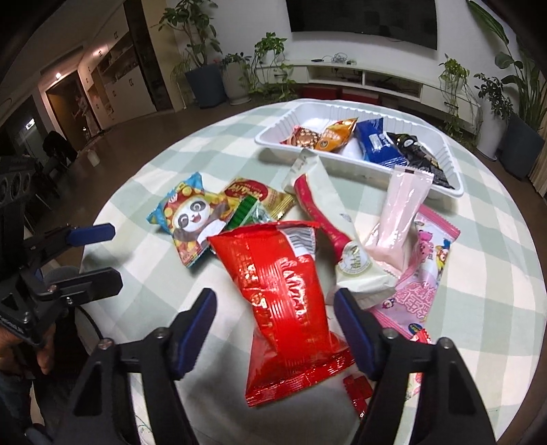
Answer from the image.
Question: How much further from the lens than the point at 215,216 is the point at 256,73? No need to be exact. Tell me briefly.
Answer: Estimated 138 centimetres.

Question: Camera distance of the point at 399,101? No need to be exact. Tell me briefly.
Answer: 134 centimetres.

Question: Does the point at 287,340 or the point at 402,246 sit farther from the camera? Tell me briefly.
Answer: The point at 402,246, I'd say.

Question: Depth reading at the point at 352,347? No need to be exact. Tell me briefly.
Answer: Close to 8 centimetres.

